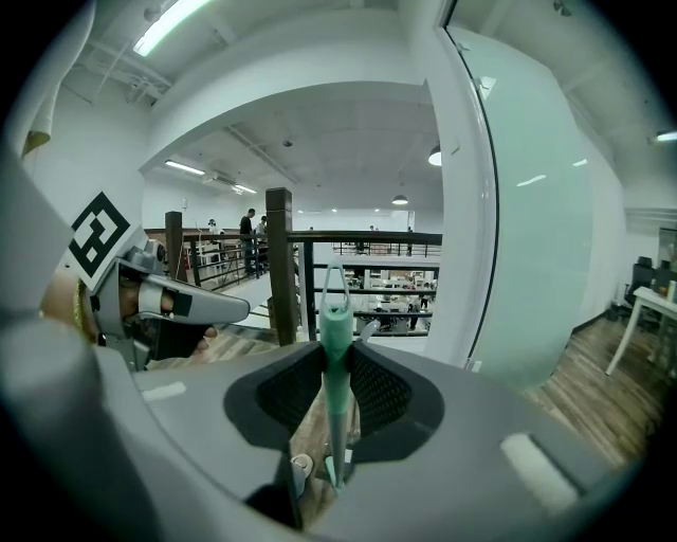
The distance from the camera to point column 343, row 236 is three feet.
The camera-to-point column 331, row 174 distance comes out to fifteen feet.
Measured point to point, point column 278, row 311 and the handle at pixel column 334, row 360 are four feet apart.
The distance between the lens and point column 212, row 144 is eight feet.
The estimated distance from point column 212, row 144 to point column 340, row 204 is thirteen feet.
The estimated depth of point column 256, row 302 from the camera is nine feet.
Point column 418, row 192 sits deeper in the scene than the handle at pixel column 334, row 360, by fifteen feet.
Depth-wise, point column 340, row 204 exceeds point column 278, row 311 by twelve feet.
